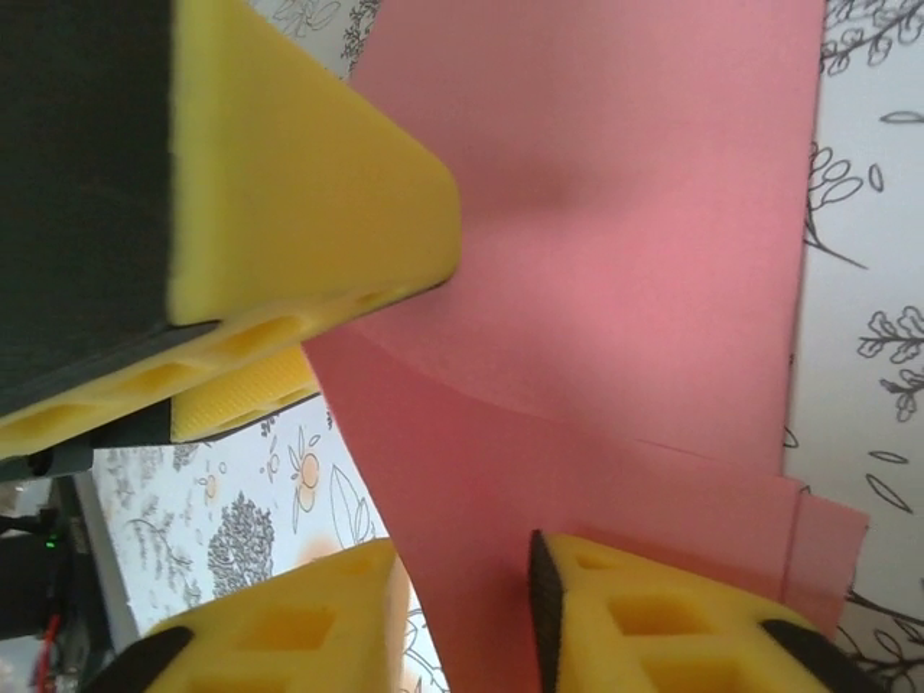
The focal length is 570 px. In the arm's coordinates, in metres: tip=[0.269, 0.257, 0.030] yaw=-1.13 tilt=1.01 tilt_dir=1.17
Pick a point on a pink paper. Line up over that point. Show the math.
Pink paper: at (624, 140)
Spot straight below the gripper: (482, 559)
Gap right in the image ≈ 0.025 m
Gap up in the image ≈ 0.074 m
Image right, in the arm's axes = (cos(yaw), sin(yaw)) = (cos(-1.13), sin(-1.13)) = (0.427, -0.904)
Image up, in the arm's axes = (-sin(yaw), cos(yaw)) = (0.904, 0.427)
Move = gap right × image right + gap up × image up = 0.025 × (0.427, -0.904) + 0.074 × (0.904, 0.427) = (0.078, 0.009) m
Goal = tip + move = (0.269, 0.257) + (0.078, 0.009) = (0.347, 0.266) m
Distance to move = √(0.078² + 0.009²) = 0.079 m
Lined up before the move (within 0.02 m)? 0.079 ≥ 0.02, so no
